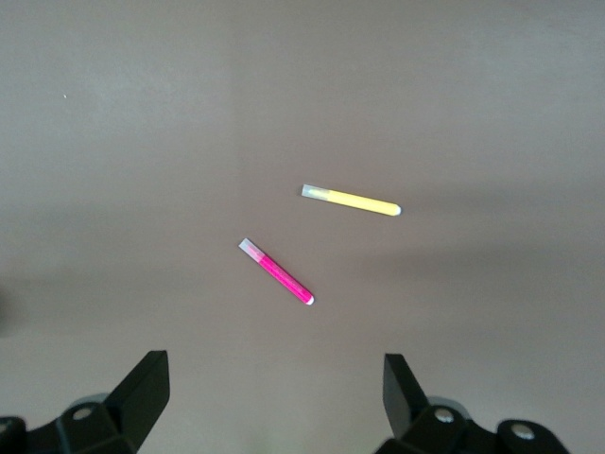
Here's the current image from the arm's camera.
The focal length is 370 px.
(1) Need depth of the surface at x=483, y=79 from the camera.
(A) 89.1 cm (B) 44.1 cm
Solution: (B) 44.1 cm
(2) Report the depth value at the surface at x=577, y=164.
(A) 23.4 cm (B) 46.5 cm
Solution: (B) 46.5 cm
(3) Which would the camera see as farther away: the surface at x=222, y=135 or the surface at x=334, y=434?
(A) the surface at x=334, y=434 (B) the surface at x=222, y=135
Solution: (A) the surface at x=334, y=434
(4) How far is the surface at x=334, y=434 located from the surface at x=577, y=164?
(A) 16.7 cm (B) 29.8 cm (C) 53.3 cm
Solution: (C) 53.3 cm
(5) Tell me whether the surface at x=524, y=324 is closer to the camera than the surface at x=435, y=70.
(A) No (B) Yes
Solution: (A) No
(6) How much distance separates the camera from the surface at x=75, y=66?
(A) 45.1 cm (B) 26.9 cm (C) 75.5 cm
Solution: (A) 45.1 cm
